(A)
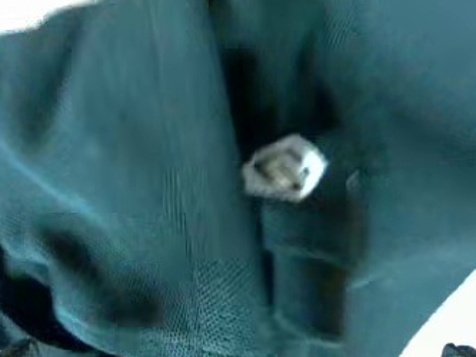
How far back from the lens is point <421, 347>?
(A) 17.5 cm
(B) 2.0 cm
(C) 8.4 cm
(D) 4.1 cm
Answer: (A)
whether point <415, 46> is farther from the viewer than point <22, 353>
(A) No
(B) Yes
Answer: (B)
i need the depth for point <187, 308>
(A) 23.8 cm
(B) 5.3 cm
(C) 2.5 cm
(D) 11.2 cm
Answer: (D)
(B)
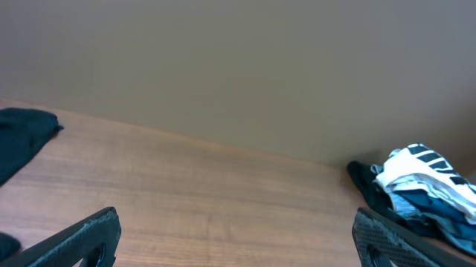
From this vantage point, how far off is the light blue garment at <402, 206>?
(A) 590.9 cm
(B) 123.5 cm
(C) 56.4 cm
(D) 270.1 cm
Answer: (C)
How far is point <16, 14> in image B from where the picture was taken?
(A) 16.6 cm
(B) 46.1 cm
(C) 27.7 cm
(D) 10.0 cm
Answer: (B)
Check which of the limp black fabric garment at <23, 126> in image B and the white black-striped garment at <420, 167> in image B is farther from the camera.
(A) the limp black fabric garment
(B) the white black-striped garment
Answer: (B)
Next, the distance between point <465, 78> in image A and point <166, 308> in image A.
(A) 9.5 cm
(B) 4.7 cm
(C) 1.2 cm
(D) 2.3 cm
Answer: (A)
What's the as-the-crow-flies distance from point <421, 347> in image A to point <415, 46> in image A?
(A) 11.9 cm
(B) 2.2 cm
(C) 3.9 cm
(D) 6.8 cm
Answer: (A)
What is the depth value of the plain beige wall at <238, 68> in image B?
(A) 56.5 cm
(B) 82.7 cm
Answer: (A)
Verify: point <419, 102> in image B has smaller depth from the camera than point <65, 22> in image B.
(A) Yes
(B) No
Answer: (B)
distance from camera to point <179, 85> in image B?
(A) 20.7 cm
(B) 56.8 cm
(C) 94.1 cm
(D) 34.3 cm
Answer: (B)
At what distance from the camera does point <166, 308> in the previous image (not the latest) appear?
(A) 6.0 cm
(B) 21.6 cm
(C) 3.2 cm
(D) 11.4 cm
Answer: (D)
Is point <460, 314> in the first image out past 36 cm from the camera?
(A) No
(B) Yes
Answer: (A)
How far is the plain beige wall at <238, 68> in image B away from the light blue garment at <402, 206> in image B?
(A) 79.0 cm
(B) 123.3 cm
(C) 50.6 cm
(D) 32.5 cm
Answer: (C)
